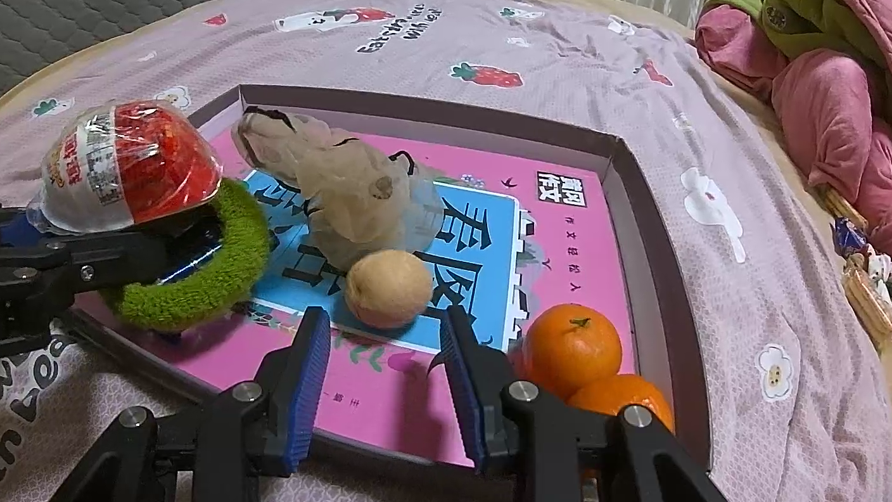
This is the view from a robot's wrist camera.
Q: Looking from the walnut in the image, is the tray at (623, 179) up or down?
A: Up.
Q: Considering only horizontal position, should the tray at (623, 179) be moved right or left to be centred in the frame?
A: Left.
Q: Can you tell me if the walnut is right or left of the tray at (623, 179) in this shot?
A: Left.
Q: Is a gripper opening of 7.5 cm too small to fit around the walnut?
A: No.
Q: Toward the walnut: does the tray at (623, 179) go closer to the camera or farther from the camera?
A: Closer.
